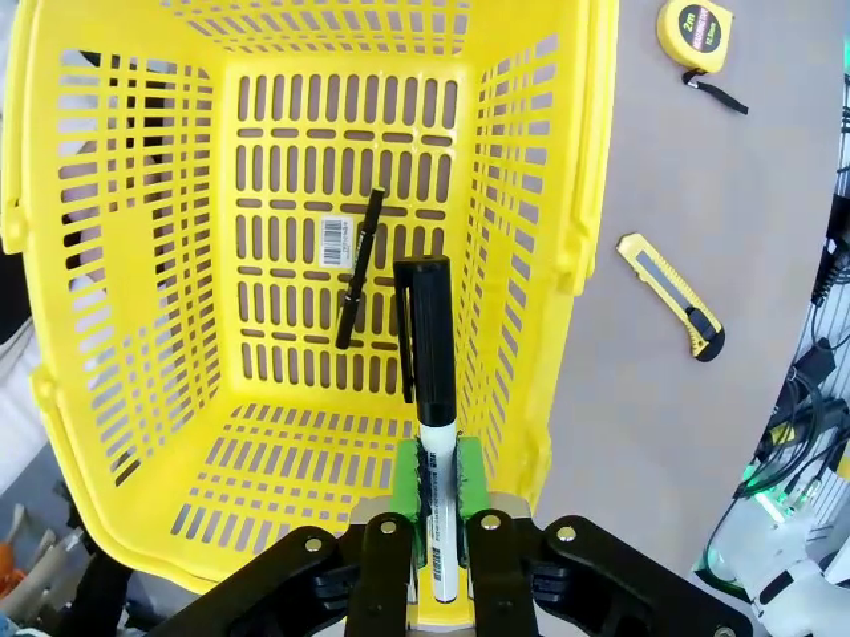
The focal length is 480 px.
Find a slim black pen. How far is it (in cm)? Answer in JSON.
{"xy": [359, 270], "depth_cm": 34.7}
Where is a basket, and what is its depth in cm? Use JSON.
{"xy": [134, 264], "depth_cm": 25.5}
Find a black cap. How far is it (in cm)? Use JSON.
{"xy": [434, 397], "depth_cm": 13.4}
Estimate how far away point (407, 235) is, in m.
0.347
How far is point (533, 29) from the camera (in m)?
0.180
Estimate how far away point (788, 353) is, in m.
0.378
